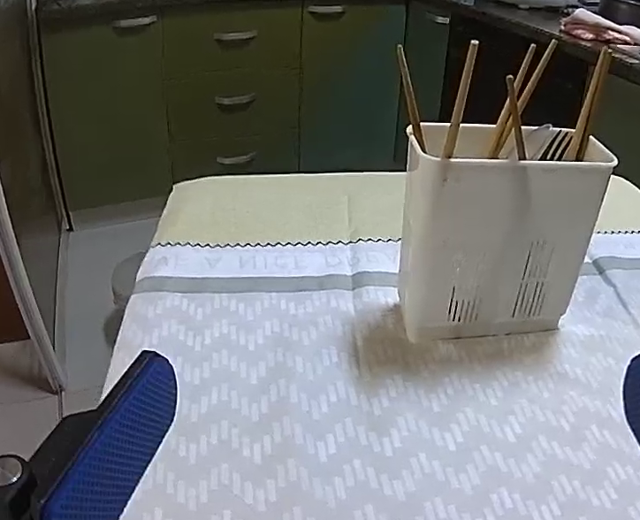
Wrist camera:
For this image, determine the depth of the white slotted plastic utensil caddy near (506,236).
[A] 36 cm
[B] 24 cm
A
Relative to the camera, is point (34,188) farther off than the chevron-patterned tablecloth near (367,423)?
[A] Yes
[B] No
A
Depth reading at point (626,219)?
[A] 116 cm
[B] 57 cm
B
Does the camera see point (339,191) at a greater distance than point (230,119)?
[A] Yes
[B] No
B
Which sits closer to the camera, point (634,446) or point (315,31), in this frame?
[A] point (634,446)
[B] point (315,31)
A
Less than 60 cm between the lens and point (561,399)?
[A] No
[B] Yes
B
